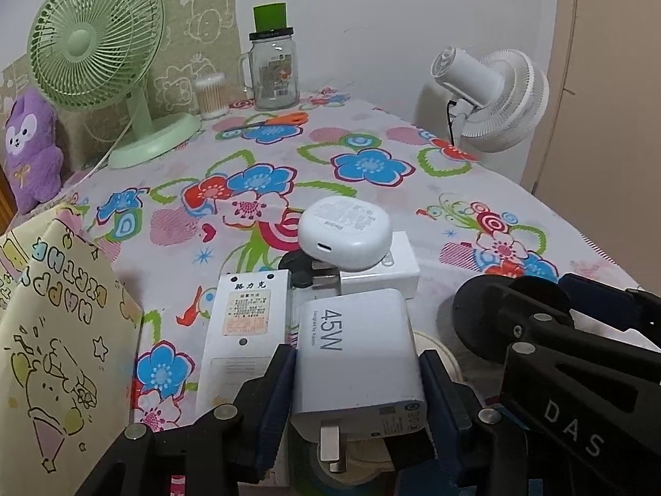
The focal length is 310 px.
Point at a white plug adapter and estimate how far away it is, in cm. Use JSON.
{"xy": [358, 385], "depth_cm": 9.9}
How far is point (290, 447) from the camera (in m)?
0.128
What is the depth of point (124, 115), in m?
0.414
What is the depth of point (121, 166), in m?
0.352
